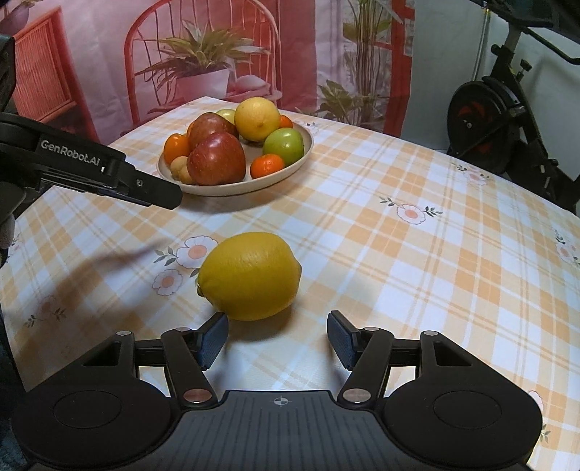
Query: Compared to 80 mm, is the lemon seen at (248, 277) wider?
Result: No
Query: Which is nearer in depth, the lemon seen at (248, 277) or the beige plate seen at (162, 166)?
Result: The lemon
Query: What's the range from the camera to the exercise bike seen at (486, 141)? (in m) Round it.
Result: 0.87 m
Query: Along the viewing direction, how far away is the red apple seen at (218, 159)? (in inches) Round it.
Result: 9 in
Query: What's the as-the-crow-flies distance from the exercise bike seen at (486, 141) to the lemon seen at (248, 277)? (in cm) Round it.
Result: 132 cm
